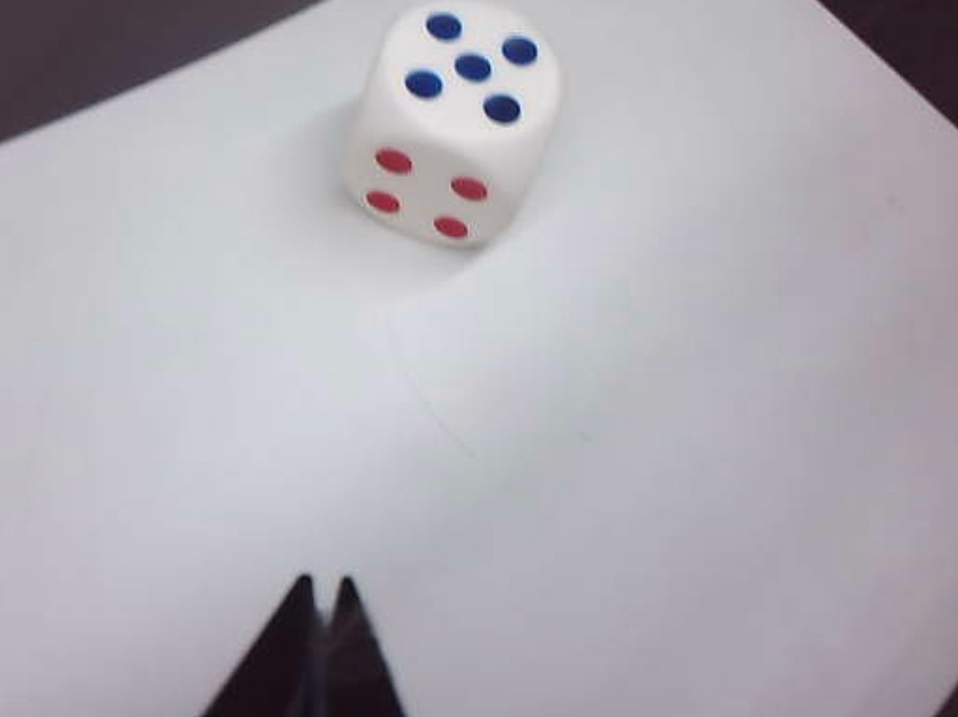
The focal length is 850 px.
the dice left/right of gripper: Right
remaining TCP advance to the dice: 11 inches
